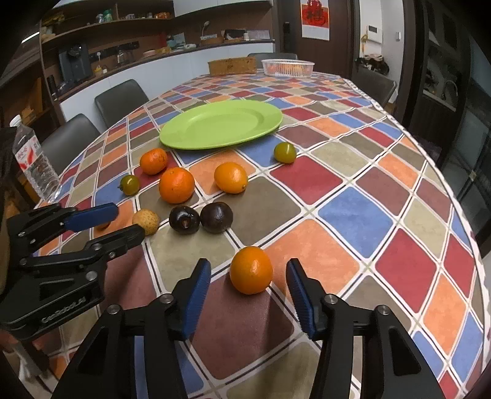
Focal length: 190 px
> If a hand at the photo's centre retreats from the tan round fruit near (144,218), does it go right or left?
right
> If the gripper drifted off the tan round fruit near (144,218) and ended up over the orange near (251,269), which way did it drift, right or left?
right
